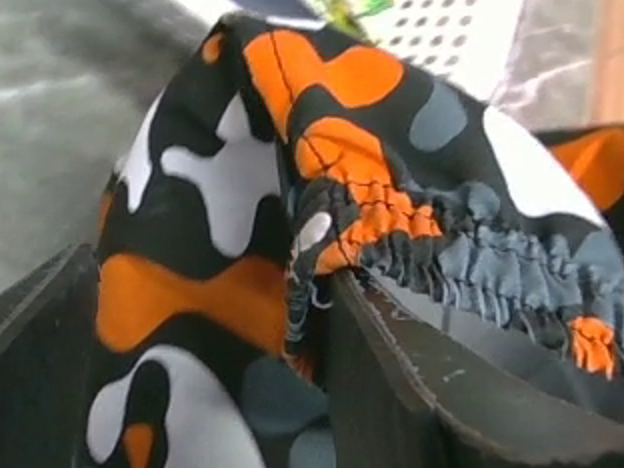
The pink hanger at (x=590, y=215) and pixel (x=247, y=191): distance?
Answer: I can't spot any pink hanger.
How far would I have to move to get from pixel (x=435, y=223) to pixel (x=145, y=217) in a straight line?
Answer: 0.066 metres
Do you have the fabric in sight?
Answer: yes
Looking at this photo, is the waistband at (x=483, y=259) or pixel (x=43, y=385) farther from where the picture was taken?
Answer: the waistband at (x=483, y=259)
Quick check: how far is pixel (x=123, y=303) from pixel (x=337, y=53)?
Answer: 0.073 metres
